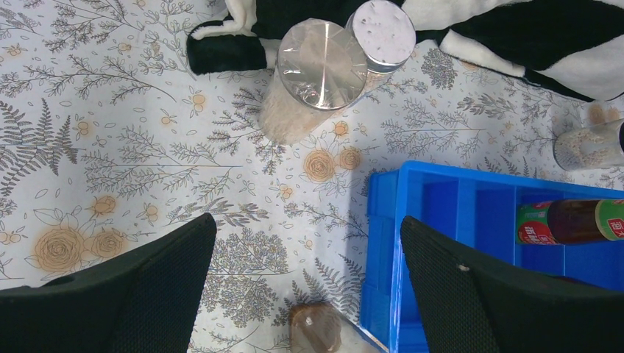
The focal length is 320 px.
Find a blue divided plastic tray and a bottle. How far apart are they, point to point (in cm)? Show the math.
Blue divided plastic tray: at (445, 207), depth ≈ 37.6 cm
Bottle: at (568, 222), depth ≈ 33.8 cm
Offset across the image ≈ 11.9 cm
Depth offset = 37.6 − 33.8 = 3.8 cm
Straight-line distance = √(offset across the image² + depth offset²) = √(11.9² + 3.8²) = 12.5 cm
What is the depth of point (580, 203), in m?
0.340
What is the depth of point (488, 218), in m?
0.413
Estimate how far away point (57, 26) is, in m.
0.320
